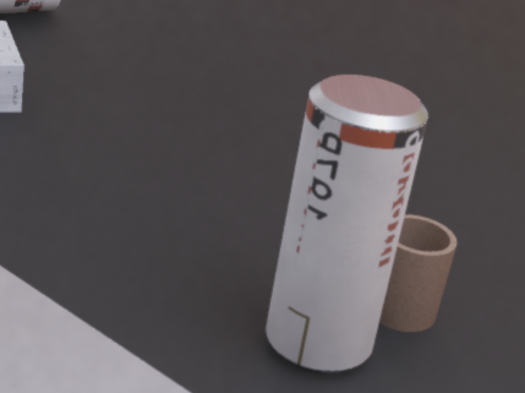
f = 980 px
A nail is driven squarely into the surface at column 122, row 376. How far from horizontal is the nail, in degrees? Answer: Approximately 90°
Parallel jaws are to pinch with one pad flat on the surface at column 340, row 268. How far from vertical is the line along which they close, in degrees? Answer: Approximately 90°
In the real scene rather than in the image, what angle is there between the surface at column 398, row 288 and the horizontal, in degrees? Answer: Approximately 89°
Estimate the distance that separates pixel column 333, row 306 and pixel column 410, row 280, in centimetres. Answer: Approximately 6 centimeters
